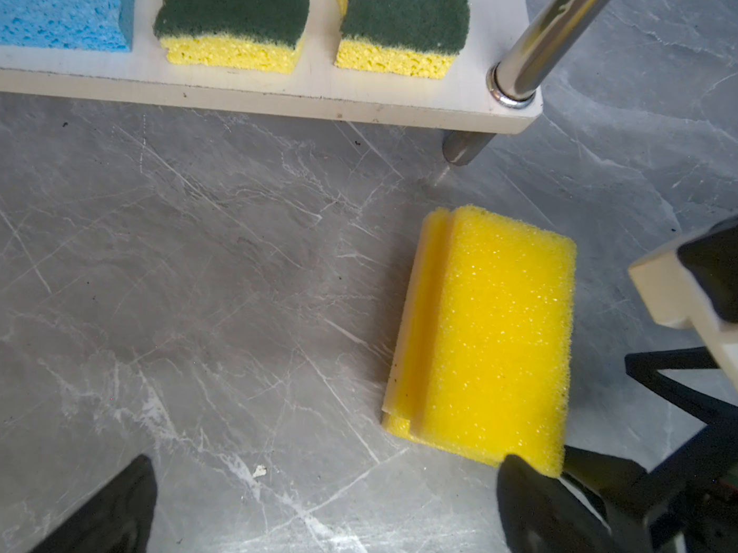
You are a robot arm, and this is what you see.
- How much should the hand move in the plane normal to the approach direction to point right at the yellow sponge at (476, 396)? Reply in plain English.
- To center the yellow sponge at (476, 396) on the tool axis, the gripper moves 7.1 centimeters right and 3.5 centimeters down.
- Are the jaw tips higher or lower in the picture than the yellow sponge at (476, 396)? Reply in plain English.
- The jaw tips are lower in the picture.
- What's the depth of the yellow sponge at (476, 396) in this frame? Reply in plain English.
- The yellow sponge at (476, 396) lies at roughly 16.7 centimeters from the camera.
